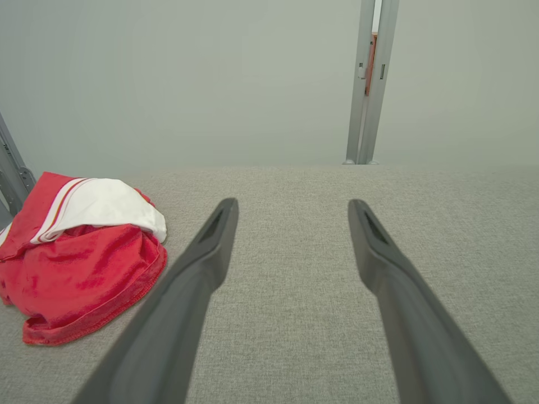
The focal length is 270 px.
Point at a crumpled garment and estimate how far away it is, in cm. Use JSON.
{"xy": [77, 269], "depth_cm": 24.5}
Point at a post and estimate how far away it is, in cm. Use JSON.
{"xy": [371, 83], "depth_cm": 69.4}
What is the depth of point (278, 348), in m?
0.210
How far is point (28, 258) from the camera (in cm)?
25.3
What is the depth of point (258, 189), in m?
0.410
